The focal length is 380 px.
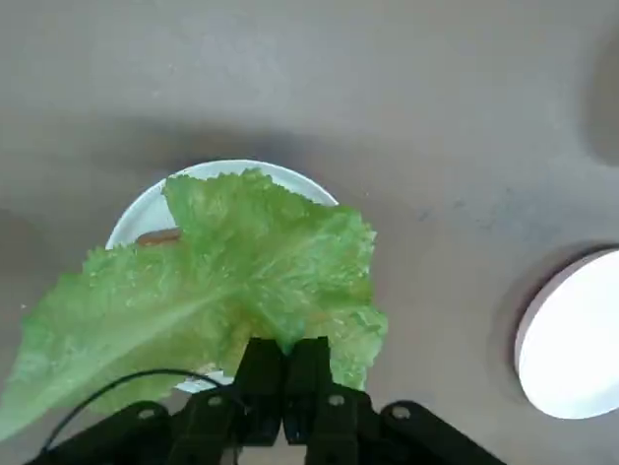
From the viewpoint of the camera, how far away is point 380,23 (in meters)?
0.253

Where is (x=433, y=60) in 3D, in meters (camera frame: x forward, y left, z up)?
(0.266, -0.087, 0.120)

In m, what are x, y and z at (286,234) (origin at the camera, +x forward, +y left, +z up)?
(0.144, 0.009, -0.001)

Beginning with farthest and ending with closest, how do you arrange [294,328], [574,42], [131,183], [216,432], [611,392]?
[611,392] > [574,42] > [131,183] > [294,328] > [216,432]

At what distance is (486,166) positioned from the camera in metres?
0.297

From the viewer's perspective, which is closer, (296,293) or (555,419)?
(296,293)

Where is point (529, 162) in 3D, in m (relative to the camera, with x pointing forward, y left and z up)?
(0.301, -0.176, 0.056)

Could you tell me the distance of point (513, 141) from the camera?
29.4 cm

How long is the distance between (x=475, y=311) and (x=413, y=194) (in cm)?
12.9

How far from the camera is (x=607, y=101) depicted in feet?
0.975

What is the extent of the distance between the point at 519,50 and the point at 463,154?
0.081m

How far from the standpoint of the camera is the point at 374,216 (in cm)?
29.3

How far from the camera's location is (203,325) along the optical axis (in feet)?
0.469

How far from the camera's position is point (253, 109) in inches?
10.07

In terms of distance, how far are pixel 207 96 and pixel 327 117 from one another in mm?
81

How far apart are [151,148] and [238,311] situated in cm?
15.9

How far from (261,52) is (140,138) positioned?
9.6 centimetres

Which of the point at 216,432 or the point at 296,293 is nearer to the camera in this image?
the point at 216,432

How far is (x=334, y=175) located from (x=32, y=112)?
0.643 feet

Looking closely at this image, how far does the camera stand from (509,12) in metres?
0.264

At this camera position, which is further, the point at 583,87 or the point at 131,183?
the point at 583,87

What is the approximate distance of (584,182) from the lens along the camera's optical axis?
0.316m

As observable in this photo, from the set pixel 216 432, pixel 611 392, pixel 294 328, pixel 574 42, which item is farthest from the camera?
pixel 611 392
